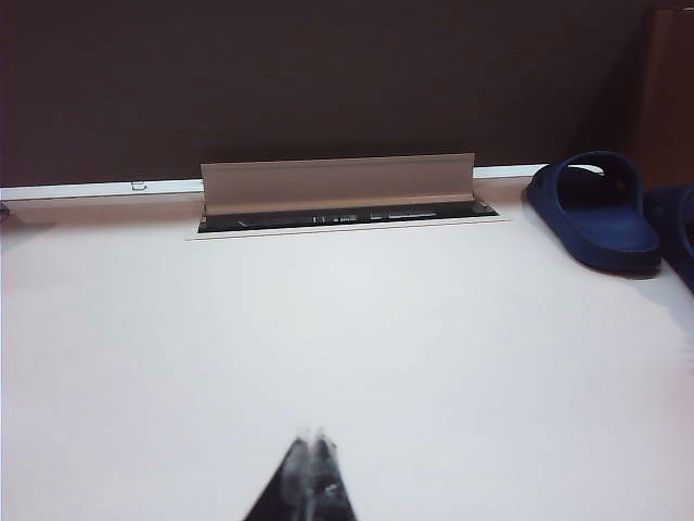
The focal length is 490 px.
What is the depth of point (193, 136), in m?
0.649
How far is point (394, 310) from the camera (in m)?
0.428
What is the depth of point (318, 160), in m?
0.648
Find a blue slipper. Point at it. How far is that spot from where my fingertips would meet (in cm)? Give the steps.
Where the fingertips would meet: pixel (312, 459), depth ~ 11.1 cm
Blue slipper: pixel (591, 208), depth ~ 55.7 cm
Ahead = object depth - fingertip depth = 55.7 - 11.1 = 44.6 cm
Right of the fingertips ~ 27.6 cm
Down from the fingertips ~ -10.2 cm
Total distance = sqrt(ahead**2 + right**2 + down**2) = sqrt(44.6**2 + 27.6**2 + (-10.2)**2) = 53.4 cm
